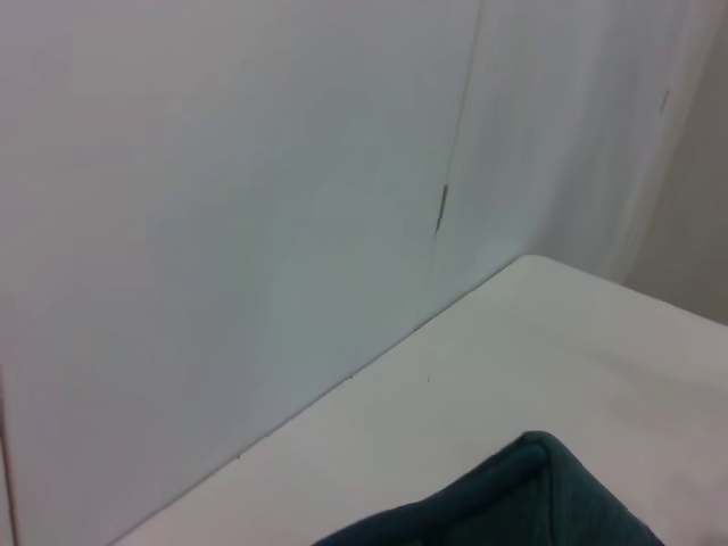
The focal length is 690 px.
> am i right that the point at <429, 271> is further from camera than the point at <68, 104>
yes
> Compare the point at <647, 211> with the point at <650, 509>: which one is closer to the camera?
the point at <650, 509>
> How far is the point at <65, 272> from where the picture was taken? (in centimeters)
29.0 cm
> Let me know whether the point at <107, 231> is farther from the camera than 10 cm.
yes
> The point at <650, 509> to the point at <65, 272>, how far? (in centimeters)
41.9 cm
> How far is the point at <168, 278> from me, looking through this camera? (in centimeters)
34.2 cm
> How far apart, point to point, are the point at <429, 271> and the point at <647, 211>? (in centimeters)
105.6 cm
